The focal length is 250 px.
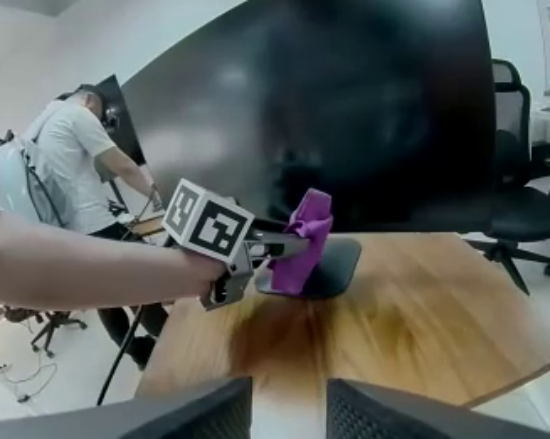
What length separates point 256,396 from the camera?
244 mm

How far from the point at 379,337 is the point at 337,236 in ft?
0.840

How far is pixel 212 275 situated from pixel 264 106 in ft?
0.759

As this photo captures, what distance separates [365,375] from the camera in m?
0.229

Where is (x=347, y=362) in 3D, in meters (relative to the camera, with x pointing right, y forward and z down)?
(0.081, 0.251, 0.160)

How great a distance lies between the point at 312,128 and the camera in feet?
1.057

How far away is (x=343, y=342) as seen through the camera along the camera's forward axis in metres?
0.277

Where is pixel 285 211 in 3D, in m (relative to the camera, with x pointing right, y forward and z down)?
(0.015, 0.394, -0.013)

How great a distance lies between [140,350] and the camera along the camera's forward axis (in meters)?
1.200

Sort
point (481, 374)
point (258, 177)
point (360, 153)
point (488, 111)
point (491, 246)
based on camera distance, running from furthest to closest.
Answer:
point (491, 246)
point (258, 177)
point (360, 153)
point (488, 111)
point (481, 374)

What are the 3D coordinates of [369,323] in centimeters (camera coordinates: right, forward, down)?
(11.9, 29.1, 13.0)

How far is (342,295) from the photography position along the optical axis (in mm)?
353

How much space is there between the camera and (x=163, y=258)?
28.7 centimetres

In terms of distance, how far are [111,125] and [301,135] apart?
73.43 inches

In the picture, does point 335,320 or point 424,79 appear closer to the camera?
point 424,79

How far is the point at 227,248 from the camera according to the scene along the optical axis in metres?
0.294

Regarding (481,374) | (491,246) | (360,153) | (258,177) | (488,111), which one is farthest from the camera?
(491,246)

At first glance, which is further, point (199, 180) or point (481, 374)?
point (199, 180)

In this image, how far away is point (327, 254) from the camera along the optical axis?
0.444 metres

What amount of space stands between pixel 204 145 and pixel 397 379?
1.398ft

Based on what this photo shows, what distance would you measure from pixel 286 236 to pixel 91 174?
97.9 centimetres

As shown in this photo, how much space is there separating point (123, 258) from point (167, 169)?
0.865ft

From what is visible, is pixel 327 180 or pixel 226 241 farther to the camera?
pixel 327 180
